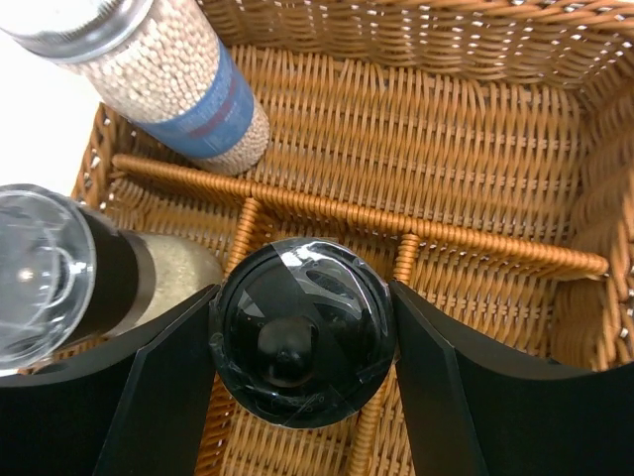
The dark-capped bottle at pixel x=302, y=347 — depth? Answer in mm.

Maybe 103 mm.

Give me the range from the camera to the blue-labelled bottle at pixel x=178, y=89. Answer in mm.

Close to 159 mm.

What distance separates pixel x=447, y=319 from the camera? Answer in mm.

Estimated at 101 mm.

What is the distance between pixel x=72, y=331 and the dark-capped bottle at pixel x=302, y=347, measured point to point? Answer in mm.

Roughly 81 mm.

